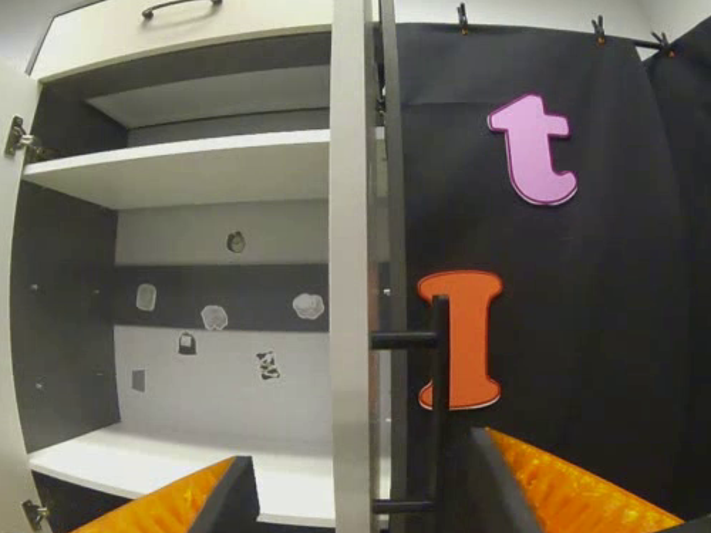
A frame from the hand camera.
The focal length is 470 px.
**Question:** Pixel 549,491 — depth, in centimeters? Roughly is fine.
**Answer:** 10 centimeters from the camera.

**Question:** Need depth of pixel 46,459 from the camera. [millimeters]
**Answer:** Roughly 483 millimeters from the viewpoint.

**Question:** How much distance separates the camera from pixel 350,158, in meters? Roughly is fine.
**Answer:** It's about 0.19 meters away.

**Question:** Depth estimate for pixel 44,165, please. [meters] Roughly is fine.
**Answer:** Looks like 0.49 meters.

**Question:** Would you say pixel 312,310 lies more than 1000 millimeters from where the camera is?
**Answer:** no

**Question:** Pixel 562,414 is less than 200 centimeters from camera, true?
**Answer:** yes

